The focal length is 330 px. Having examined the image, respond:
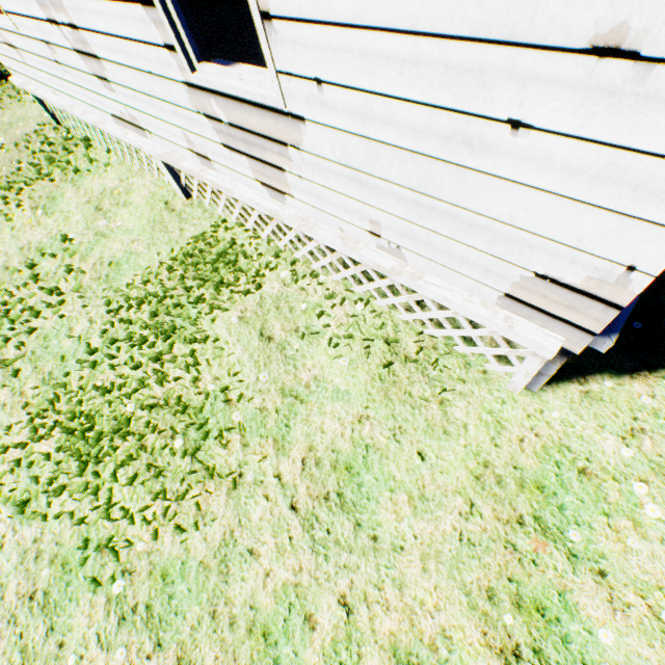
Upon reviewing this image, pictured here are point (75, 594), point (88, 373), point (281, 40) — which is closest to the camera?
point (281, 40)

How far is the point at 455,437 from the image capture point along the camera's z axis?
2668 mm

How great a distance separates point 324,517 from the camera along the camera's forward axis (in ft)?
8.59

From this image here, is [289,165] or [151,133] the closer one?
[289,165]

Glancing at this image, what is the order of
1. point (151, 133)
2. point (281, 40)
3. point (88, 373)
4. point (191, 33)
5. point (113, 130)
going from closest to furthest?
point (281, 40)
point (191, 33)
point (88, 373)
point (151, 133)
point (113, 130)

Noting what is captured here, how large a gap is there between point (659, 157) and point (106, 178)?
7.08m

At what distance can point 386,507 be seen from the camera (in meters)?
2.54

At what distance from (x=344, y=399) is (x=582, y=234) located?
6.93 ft

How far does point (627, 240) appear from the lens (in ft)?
4.36

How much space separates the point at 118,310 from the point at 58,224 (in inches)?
98.6

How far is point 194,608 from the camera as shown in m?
2.45

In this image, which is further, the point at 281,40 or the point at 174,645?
the point at 174,645

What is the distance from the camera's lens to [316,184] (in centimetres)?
245

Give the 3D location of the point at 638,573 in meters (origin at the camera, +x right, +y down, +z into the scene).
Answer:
(1.84, 1.45, 2.00)

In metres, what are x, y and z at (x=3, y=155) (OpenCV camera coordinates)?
(-6.80, -3.66, 6.88)

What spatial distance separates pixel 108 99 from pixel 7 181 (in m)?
3.84

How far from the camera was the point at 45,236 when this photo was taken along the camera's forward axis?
506cm

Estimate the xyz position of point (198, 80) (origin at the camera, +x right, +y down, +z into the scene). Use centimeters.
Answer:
(-98, -185, 244)

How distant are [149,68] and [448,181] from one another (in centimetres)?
284

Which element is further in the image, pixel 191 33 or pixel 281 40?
pixel 191 33

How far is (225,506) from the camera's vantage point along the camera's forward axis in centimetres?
276

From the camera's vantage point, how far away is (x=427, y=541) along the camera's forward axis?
7.82 feet

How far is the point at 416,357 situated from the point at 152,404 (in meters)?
2.52
